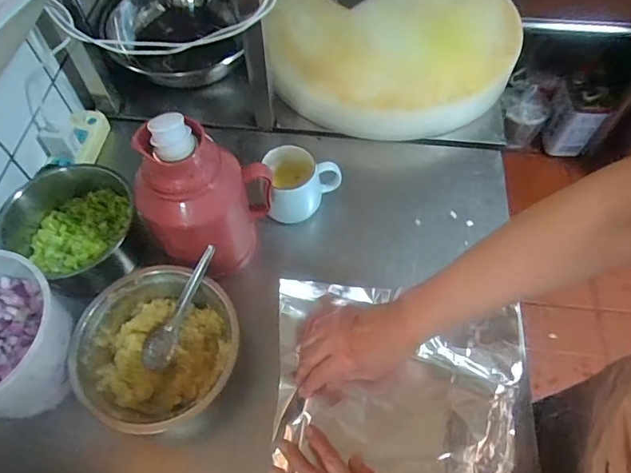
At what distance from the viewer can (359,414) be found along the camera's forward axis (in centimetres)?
55.9

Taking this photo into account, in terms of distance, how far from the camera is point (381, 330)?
52.3 centimetres

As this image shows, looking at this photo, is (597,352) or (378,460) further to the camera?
(597,352)

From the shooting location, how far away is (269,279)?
65.6 centimetres

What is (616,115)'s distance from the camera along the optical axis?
1.595 m

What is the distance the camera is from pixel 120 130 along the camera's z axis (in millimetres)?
817

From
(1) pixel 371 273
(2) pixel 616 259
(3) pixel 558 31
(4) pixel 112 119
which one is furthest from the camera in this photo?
(3) pixel 558 31

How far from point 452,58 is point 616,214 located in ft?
1.802

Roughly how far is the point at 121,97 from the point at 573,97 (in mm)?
1526

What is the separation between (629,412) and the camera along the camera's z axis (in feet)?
1.347

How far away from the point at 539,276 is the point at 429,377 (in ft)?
0.714

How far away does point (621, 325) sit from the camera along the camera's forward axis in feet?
4.409

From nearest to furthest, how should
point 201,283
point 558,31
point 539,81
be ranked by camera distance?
point 201,283
point 558,31
point 539,81

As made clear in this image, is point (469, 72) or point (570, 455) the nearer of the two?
point (570, 455)

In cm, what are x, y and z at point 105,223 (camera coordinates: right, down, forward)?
(-29.9, -1.9, 66.4)

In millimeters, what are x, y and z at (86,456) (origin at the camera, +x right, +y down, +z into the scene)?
(-278, 266, 573)

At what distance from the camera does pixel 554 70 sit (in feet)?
5.462

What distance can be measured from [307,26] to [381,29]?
0.131m

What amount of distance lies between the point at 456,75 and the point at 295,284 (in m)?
0.474

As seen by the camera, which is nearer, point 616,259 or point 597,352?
point 616,259

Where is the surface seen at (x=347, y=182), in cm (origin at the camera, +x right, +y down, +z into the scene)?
(5.0, -8.7, 76.3)

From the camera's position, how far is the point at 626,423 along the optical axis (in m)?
0.411

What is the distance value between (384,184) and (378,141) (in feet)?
0.261
